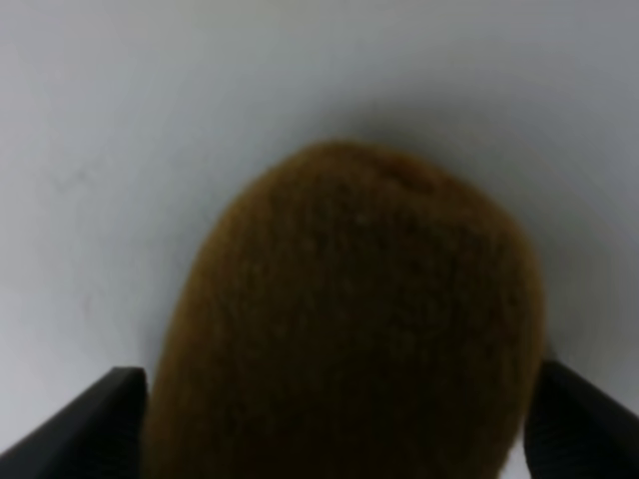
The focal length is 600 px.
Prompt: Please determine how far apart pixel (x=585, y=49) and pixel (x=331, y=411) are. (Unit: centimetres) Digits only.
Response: 7.3

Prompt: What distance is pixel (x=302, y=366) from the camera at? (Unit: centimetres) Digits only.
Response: 9.2

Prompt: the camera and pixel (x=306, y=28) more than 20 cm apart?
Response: No.

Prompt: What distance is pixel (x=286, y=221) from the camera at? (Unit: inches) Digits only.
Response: 3.7

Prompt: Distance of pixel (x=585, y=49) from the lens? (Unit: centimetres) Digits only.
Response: 10.2

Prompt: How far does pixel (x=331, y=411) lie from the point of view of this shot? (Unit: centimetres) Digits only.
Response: 9.1

